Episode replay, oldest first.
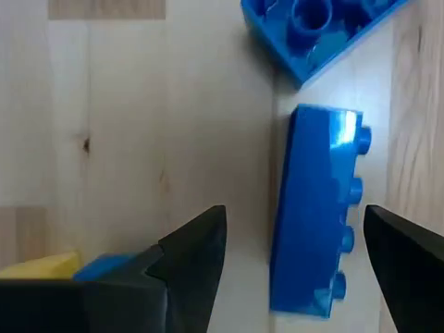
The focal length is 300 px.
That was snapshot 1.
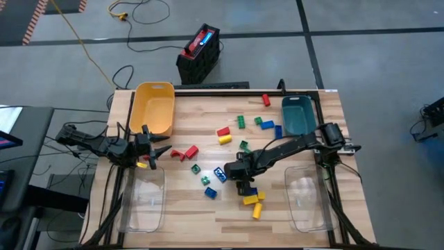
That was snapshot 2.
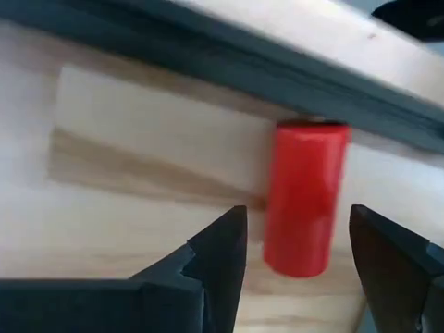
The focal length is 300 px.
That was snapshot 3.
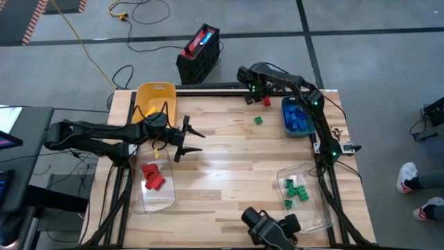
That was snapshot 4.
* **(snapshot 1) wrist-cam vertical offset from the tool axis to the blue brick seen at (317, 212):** 0.01 meters up
